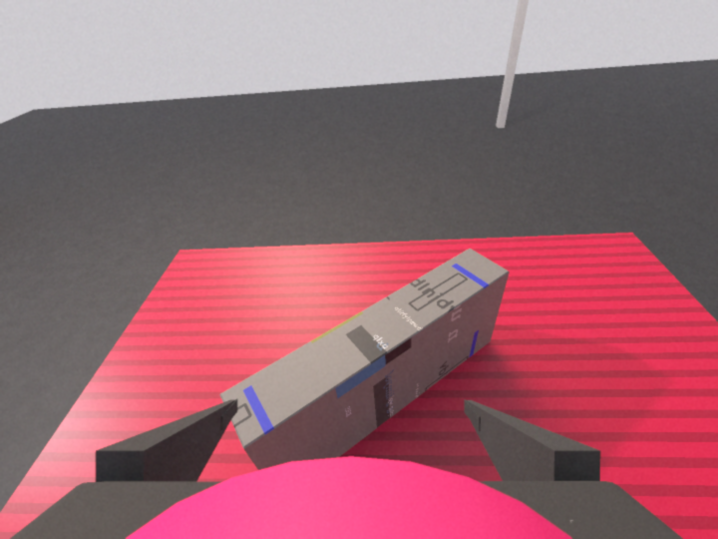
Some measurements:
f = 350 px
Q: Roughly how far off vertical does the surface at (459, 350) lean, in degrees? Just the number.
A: 0
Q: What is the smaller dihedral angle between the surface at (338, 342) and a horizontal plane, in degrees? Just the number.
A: 0
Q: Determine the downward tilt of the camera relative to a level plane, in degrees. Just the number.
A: 41
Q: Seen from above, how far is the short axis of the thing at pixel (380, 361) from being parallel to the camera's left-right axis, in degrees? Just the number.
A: 58
